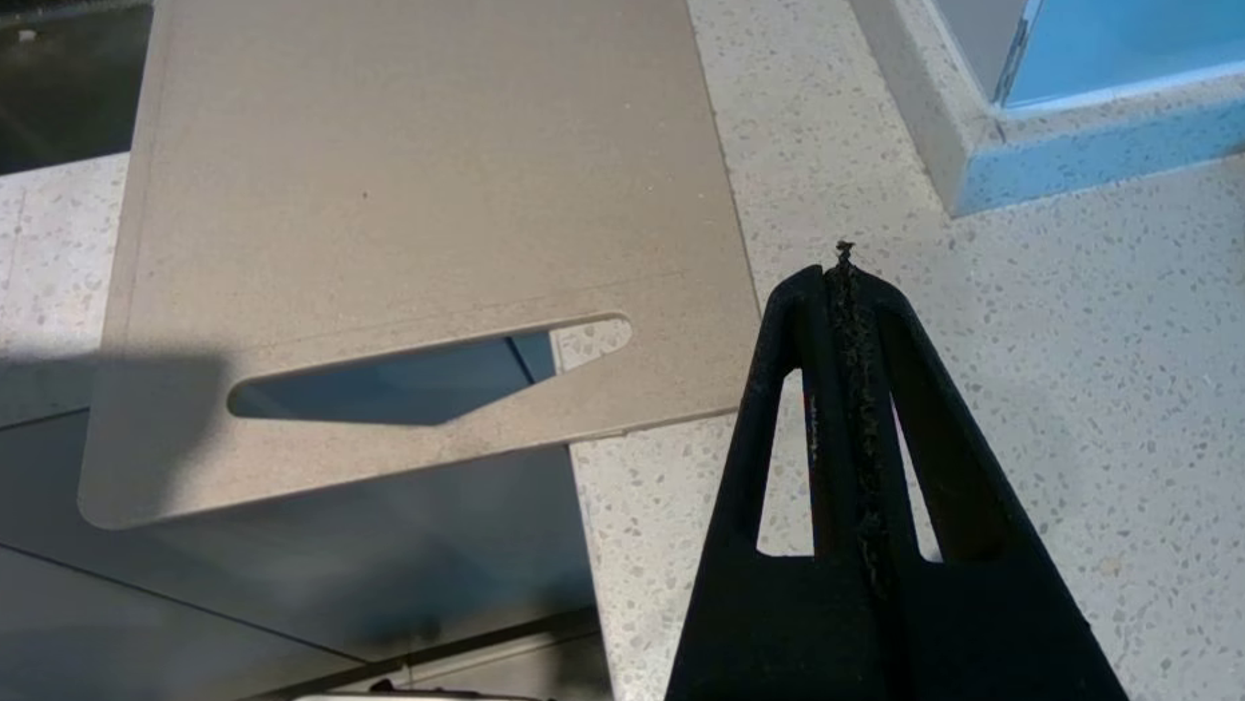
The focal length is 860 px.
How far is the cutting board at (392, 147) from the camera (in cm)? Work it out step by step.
Actual size ≈ 25.0 cm
Edges: (126, 198), (703, 88)
Size in the image = √((703 - 126)² + (198 - 88)²) = 587 px
Depth = focal length × actual size / size in the image = 860 × 25.0 / 587 = 36.6 cm
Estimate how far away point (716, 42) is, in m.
0.41
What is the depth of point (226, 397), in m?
0.32
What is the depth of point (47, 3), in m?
0.71
